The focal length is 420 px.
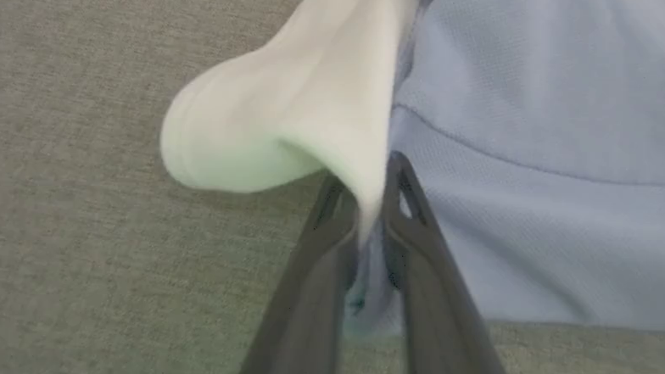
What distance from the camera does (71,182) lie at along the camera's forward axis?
13.6 cm

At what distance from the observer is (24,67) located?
5.87 inches

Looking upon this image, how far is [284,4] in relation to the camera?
0.171m

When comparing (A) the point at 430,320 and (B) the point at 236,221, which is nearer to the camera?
(A) the point at 430,320

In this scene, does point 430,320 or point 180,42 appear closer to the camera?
point 430,320

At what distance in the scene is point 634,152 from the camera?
0.136 m

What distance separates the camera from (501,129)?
12.8cm

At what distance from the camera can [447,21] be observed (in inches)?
4.71

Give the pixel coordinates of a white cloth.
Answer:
(298, 92)

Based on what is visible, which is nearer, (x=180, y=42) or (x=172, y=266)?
(x=172, y=266)

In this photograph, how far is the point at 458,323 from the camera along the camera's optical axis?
0.211 feet

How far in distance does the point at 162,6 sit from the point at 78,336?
0.123 metres

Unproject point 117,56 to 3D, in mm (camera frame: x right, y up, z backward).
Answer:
(-81, 49, -154)

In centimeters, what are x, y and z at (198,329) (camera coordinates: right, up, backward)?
(-3.8, -4.0, -12.5)

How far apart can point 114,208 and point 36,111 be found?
0.156 ft

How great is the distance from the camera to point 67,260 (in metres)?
0.128

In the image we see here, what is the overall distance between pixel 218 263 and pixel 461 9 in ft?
0.352

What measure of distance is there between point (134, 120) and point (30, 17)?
6.6cm
